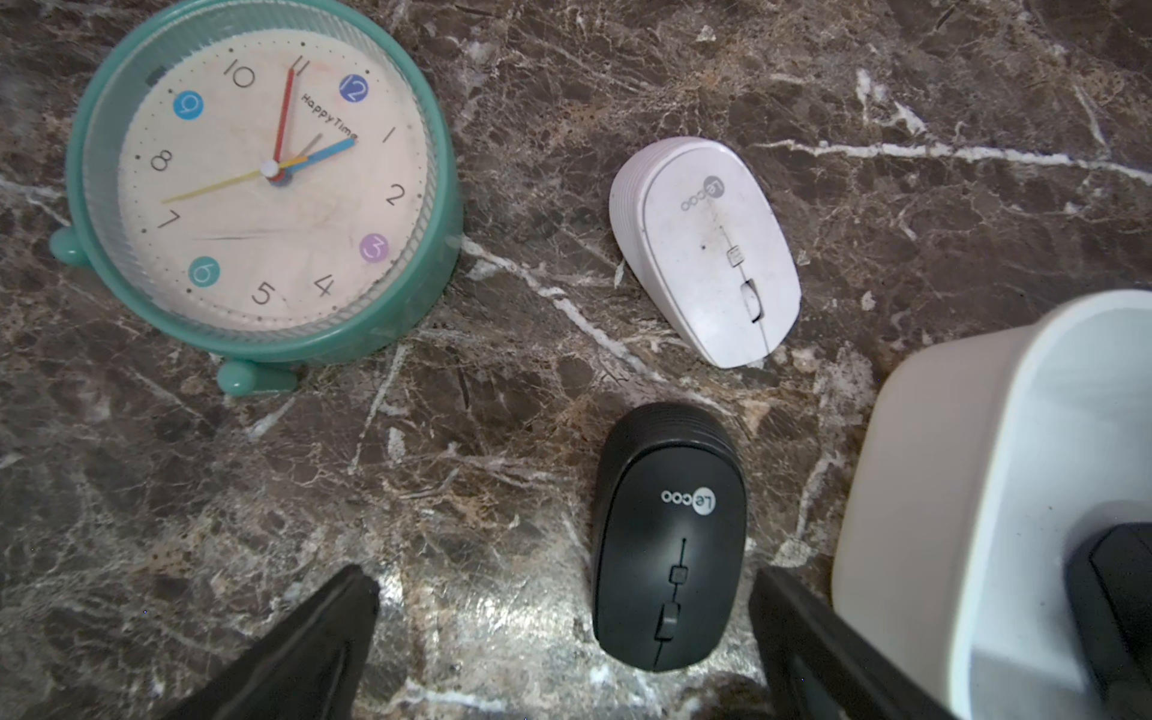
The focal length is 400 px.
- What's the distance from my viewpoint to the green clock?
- 6 in
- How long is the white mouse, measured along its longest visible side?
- 4 in
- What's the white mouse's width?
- 2 in
